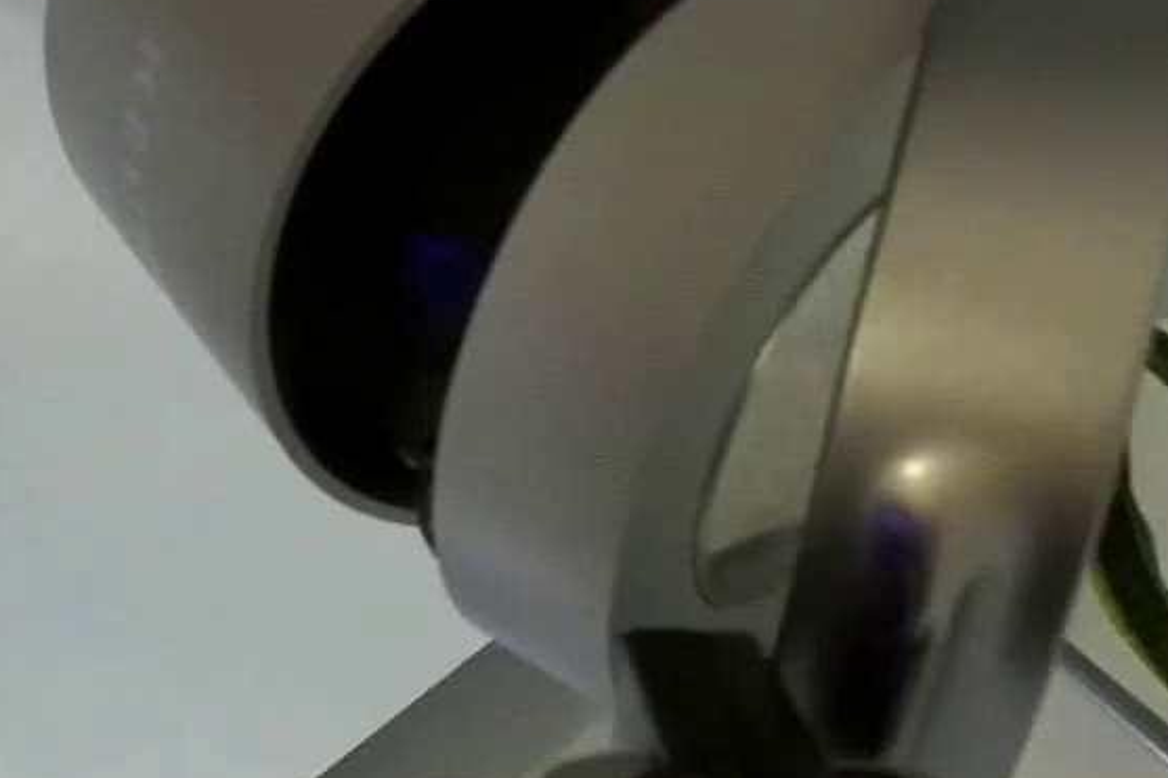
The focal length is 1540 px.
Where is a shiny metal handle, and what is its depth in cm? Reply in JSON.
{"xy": [1009, 305], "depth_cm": 14.3}
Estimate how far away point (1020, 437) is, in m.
0.144
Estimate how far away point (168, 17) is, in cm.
20.7
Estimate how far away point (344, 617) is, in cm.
72.0
